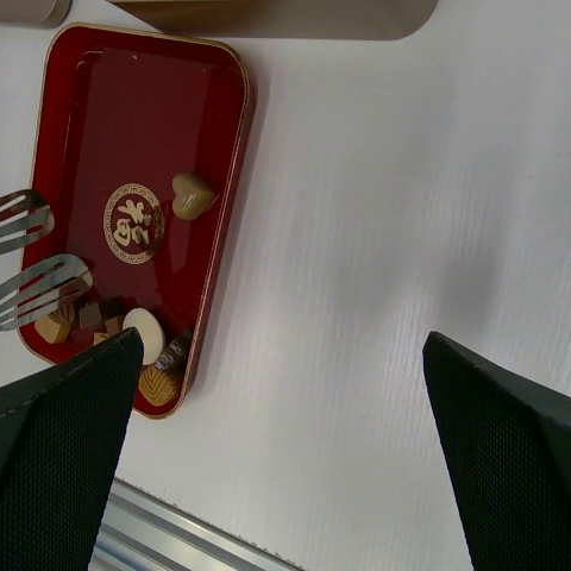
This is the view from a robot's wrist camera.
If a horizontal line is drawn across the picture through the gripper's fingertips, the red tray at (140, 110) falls above it.
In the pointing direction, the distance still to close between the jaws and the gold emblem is 6.3 in.
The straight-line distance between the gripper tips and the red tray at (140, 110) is 9.2 in.
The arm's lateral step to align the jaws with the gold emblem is 4.2 in to the left.
